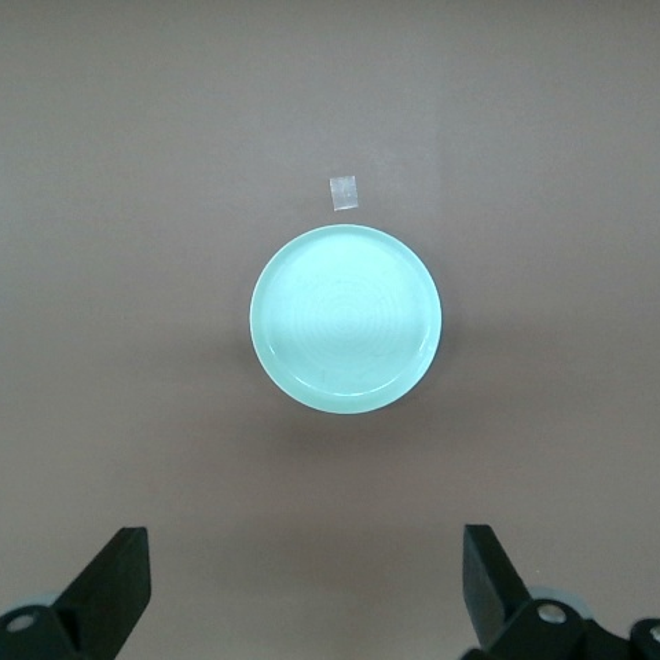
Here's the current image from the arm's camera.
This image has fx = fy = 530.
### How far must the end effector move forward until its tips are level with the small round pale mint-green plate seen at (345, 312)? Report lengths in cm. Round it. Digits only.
37

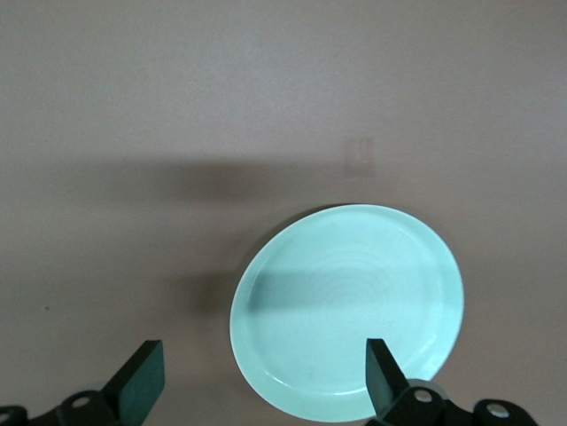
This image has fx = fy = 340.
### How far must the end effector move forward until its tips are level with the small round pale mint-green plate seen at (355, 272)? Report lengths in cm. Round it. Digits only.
11

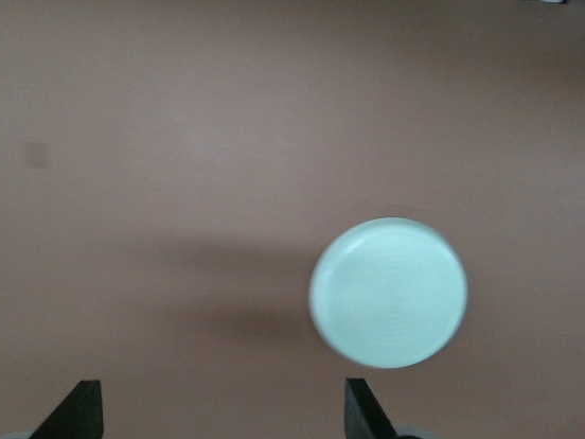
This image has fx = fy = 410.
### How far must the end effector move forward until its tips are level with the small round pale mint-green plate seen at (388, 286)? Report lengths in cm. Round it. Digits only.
29

